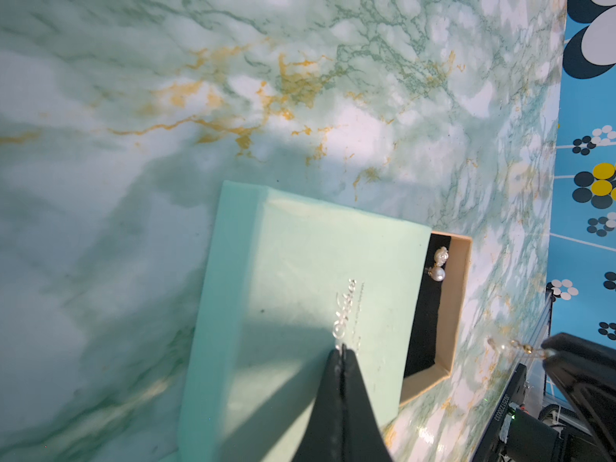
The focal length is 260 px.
Q1. Is the distance from the camera to pixel [45, 45] greater than the distance to pixel [317, 51]?
A1. no

Q2. Could you estimate how much farther pixel [377, 181] is from the camera than pixel [256, 218]? A rough figure will do.
A2. Estimated 3 inches.

Q3. Is pixel [439, 46] less than 10 inches away from where the picture was taken?
A3. yes

Q4. Please tell me the depth of pixel [56, 327] as seen from the camera. A rough figure will do.
A4. Roughly 3 inches from the viewpoint.

Q5. what is distance of pixel [86, 65] to the camera
A rough figure will do.
A5. 3 inches or so.

